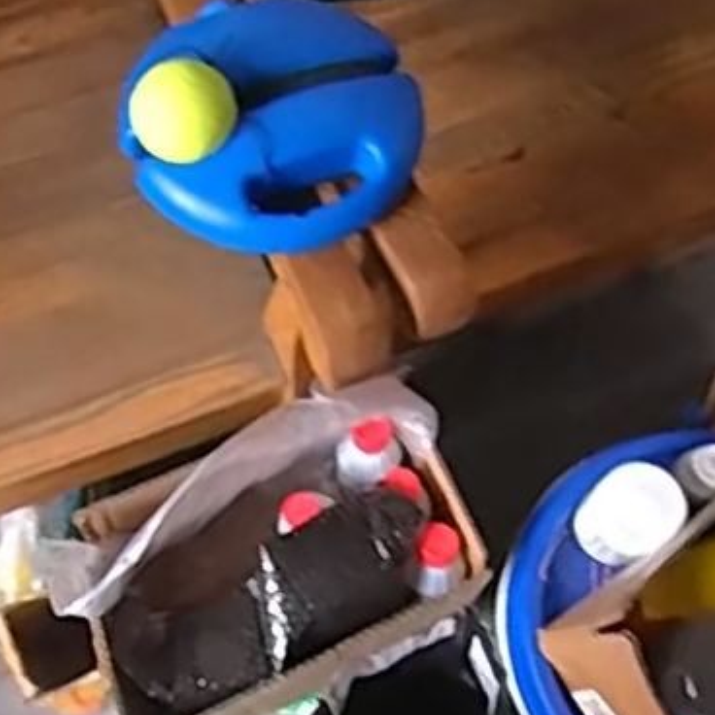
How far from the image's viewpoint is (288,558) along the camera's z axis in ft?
2.789

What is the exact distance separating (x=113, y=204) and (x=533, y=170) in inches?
14.75

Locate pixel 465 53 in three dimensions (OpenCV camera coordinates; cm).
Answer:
(10.2, -29.0, 108.5)

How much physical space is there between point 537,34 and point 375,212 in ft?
1.489

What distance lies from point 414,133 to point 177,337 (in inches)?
12.11

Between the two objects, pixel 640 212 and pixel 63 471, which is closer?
pixel 63 471

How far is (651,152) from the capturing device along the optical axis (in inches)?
40.66

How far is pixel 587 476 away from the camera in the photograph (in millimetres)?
914

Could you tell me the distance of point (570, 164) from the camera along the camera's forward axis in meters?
1.023

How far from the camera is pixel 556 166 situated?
3.353 ft

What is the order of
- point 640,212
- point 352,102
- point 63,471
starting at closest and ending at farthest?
1. point 352,102
2. point 63,471
3. point 640,212

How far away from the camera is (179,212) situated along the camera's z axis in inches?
28.40

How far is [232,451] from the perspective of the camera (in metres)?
0.803

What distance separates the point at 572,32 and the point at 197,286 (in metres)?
0.450

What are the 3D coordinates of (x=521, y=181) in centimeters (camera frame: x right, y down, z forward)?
(14.4, -15.5, 100.9)

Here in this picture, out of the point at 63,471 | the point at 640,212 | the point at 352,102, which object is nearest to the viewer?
the point at 352,102

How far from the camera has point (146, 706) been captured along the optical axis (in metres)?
0.823

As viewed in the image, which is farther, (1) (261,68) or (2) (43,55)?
(2) (43,55)

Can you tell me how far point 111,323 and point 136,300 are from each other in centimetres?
3.0

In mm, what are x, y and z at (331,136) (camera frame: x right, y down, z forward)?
(-17, -140, 717)

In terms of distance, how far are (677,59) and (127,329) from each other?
57.3cm

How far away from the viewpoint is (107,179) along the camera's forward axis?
1.003m

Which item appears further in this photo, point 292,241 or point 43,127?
point 43,127
